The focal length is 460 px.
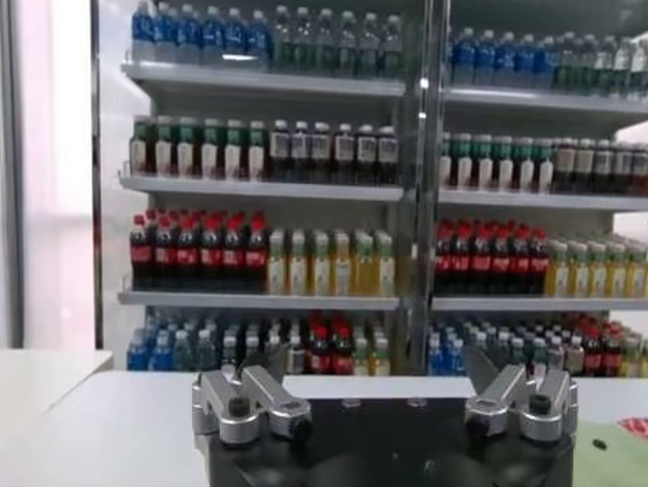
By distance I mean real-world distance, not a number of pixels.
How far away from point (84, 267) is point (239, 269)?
1.045 m

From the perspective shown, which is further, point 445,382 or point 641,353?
point 641,353

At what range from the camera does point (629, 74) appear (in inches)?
61.28

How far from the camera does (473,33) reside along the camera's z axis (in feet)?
5.080

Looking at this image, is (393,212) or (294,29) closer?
(294,29)

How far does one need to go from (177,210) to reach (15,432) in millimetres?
1292

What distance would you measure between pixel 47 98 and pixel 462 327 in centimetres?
201.0

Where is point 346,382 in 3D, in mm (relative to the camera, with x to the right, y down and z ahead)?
(33, 205, 672)

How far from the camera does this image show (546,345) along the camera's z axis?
1.551 meters

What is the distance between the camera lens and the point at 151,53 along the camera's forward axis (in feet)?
4.829

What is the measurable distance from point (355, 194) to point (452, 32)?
0.662 meters

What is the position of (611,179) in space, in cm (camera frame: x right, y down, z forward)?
(103.6, -23.1, 158.3)

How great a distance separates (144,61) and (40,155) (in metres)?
0.944

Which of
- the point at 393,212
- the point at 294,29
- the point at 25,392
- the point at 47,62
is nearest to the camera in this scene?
the point at 25,392

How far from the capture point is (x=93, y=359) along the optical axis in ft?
2.381

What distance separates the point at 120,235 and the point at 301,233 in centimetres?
60.3

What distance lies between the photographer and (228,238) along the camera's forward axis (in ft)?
4.872

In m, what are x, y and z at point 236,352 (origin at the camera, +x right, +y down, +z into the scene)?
(-0.285, 0.357, 1.516)

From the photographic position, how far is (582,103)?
153.7cm

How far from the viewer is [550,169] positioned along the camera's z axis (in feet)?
5.048

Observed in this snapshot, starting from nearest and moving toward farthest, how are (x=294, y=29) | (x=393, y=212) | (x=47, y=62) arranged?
(x=294, y=29)
(x=393, y=212)
(x=47, y=62)

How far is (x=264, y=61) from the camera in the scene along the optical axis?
1492 millimetres
